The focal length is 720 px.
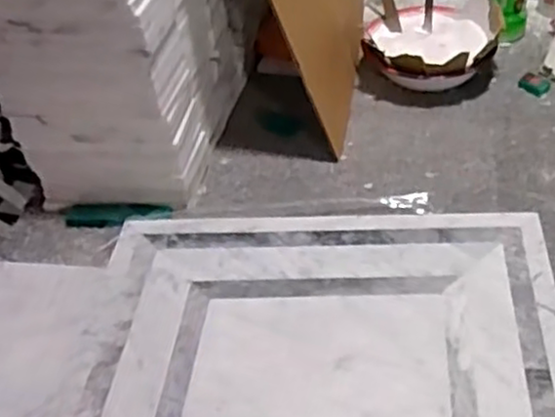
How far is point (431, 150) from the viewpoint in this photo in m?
0.785

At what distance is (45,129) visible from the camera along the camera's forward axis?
71.4cm

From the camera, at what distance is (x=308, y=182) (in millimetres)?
775

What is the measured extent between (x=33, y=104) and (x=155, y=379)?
0.279 metres

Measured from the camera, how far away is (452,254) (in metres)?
0.638

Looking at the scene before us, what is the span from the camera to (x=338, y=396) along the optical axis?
55.0 centimetres

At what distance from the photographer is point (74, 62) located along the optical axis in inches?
25.78

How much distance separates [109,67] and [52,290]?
0.208 meters

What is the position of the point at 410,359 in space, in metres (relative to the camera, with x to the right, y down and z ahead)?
(0.107, 0.119, 0.567)

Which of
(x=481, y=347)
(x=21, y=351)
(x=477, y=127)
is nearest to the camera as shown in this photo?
(x=481, y=347)

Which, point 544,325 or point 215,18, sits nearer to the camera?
point 544,325

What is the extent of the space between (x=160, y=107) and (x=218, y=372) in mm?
242

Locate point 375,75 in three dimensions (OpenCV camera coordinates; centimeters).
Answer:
(12.6, -17.0, 89.9)

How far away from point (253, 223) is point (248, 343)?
0.498 ft

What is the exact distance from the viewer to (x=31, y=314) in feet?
2.225

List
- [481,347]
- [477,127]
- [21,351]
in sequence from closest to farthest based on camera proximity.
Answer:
[481,347], [21,351], [477,127]

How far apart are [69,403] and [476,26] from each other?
63.5 cm

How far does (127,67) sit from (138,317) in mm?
212

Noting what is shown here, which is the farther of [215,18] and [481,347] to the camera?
[215,18]

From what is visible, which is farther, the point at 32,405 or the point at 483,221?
the point at 483,221

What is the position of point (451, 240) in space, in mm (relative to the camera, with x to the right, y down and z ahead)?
(162, 30, 652)

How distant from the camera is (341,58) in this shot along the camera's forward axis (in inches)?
34.54

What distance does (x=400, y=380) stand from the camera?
0.554 metres
